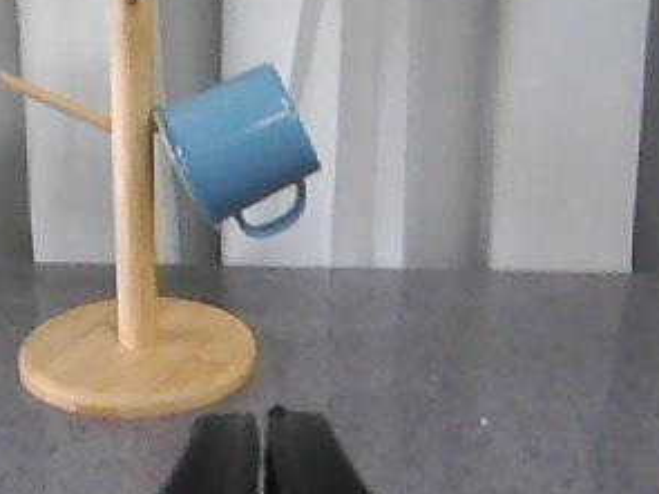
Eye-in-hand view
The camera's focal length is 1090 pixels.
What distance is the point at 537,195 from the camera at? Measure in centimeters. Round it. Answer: 74
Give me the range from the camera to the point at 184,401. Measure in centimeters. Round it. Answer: 56
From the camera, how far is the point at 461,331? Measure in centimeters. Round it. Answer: 66
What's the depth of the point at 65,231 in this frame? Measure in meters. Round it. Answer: 0.75
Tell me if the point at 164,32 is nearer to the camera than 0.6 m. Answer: No.
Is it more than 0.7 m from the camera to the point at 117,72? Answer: No.
